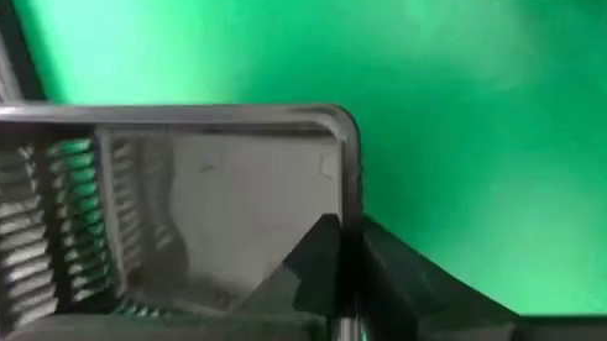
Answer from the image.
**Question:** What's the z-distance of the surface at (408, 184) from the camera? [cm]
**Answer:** Approx. 16 centimetres.

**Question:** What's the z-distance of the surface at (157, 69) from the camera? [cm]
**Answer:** Approx. 22 centimetres.

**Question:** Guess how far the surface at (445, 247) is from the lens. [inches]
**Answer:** Approx. 6 inches.

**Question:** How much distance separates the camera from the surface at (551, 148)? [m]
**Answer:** Approx. 0.13 metres.

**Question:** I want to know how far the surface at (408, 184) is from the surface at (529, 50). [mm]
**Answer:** Approx. 65 millimetres.

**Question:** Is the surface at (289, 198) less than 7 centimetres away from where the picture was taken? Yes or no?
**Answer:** No.

